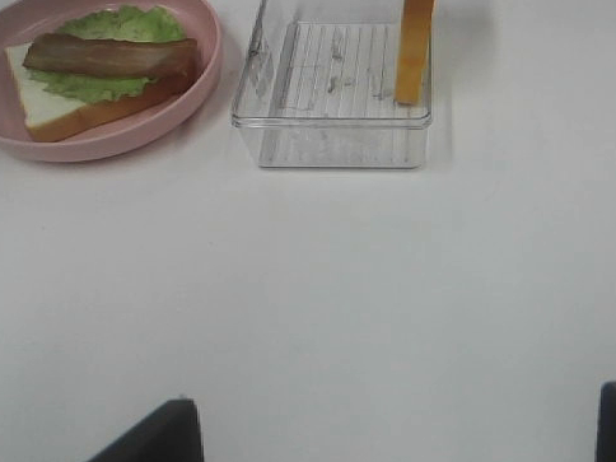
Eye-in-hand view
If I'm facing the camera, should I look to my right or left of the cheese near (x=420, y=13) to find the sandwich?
right
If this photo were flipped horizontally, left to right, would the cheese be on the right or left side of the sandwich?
left
